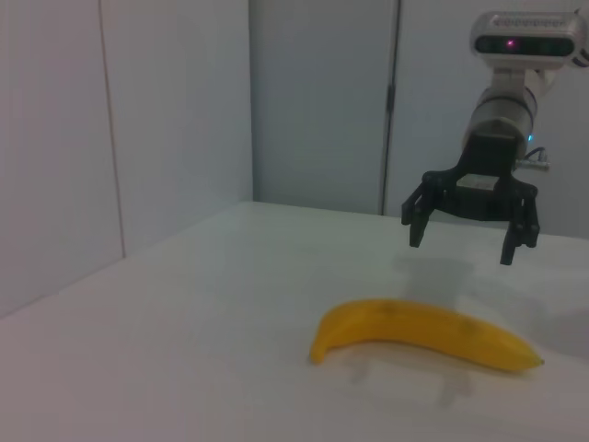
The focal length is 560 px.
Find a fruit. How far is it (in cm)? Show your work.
Location: (425, 334)
Edges: (318, 330), (522, 339)
Size in pixels = √((522 - 318)² + (339 - 330)²) = 204 px
True size ≈ 17.1 cm
Distance = focal length · true size / size in pixels = 560 · 17.1 / 204 = 46.9 cm
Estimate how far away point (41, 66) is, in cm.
56.0
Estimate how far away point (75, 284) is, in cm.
63.1
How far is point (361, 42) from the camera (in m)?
0.88
